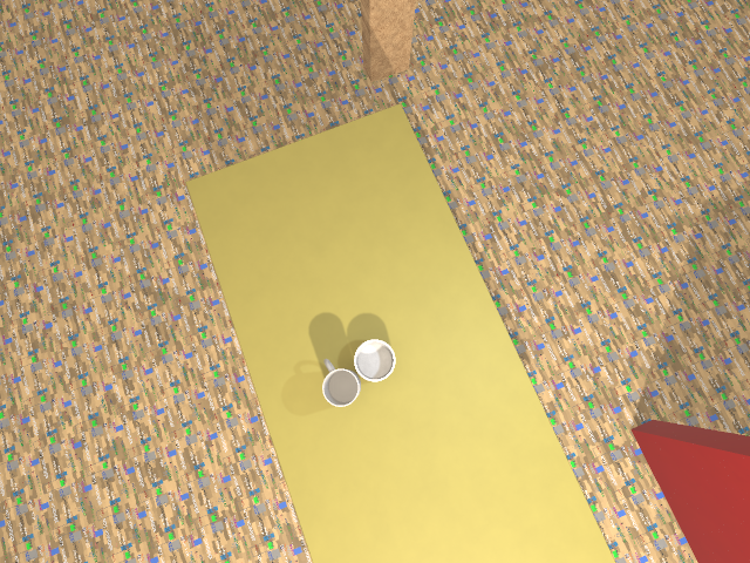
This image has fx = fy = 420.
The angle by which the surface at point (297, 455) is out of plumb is 90 deg.
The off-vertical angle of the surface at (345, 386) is 90 deg.
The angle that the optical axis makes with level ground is 78 deg.
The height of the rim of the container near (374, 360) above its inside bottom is 5.4cm.
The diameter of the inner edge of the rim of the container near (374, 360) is 9.1cm.
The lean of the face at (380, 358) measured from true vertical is 90 deg.
